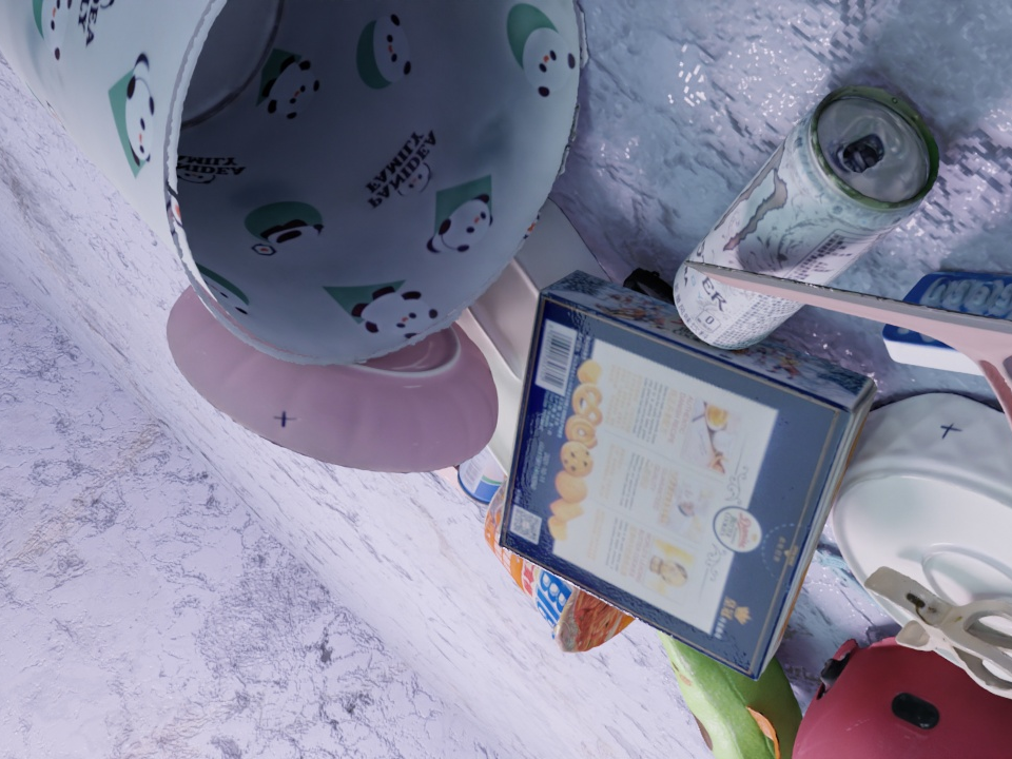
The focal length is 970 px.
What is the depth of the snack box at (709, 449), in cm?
54.9
